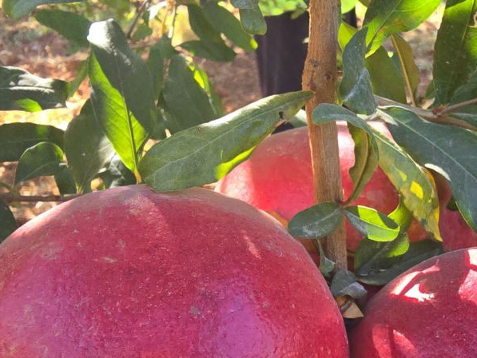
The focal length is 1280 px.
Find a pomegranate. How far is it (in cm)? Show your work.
Location: (294, 180)
Edge pixels: (234, 168), (425, 232)
Apparent size = √((425 − 234)² + (232 − 168)²) = 201 px
True size ≈ 6.3 cm
Distance from the camera = focal length × true size ÷ apparent size = 1280 × 6.3 ÷ 201 = 40.1 cm
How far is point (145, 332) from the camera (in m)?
0.31
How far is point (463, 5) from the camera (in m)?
0.37
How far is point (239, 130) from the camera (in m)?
0.33
